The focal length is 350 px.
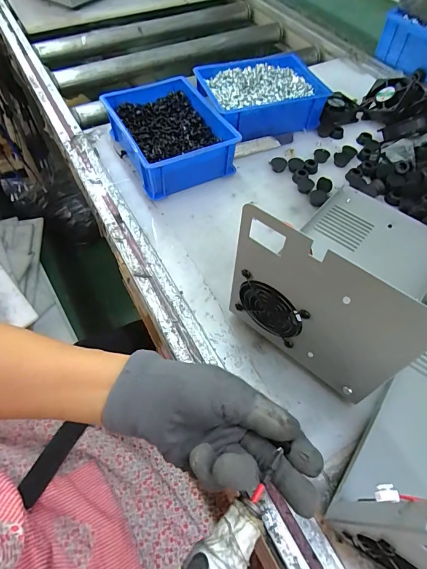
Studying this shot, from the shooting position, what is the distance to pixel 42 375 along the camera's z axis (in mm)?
277

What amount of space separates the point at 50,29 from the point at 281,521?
1076mm

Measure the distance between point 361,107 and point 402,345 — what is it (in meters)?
0.508

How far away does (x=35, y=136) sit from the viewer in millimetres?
1292

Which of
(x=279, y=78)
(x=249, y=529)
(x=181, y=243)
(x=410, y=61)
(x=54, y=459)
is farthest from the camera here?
(x=410, y=61)

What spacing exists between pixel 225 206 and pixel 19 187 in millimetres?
1029

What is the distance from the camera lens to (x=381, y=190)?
49.8 cm

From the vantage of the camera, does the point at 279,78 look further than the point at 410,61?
No

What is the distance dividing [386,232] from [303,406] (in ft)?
0.830

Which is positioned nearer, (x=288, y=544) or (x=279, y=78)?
(x=288, y=544)

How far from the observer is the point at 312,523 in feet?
0.973

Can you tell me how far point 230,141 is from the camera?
0.472 meters

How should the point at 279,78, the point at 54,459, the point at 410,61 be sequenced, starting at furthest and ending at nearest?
the point at 410,61 > the point at 279,78 > the point at 54,459

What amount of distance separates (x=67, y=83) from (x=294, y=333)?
2.428 feet

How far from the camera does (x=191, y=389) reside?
256 mm

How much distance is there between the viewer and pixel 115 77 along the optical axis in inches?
29.79

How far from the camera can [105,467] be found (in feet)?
1.301

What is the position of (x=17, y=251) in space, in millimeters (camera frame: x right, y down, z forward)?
(-601, -102, 1063)

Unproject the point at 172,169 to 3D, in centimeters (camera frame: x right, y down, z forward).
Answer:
(-5.6, -15.7, 46.8)

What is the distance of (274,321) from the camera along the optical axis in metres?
0.333

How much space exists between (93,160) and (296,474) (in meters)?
0.499

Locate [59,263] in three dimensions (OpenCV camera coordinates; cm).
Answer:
(-57.5, -8.1, 129.6)

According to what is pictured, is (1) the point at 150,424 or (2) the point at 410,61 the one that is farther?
(2) the point at 410,61
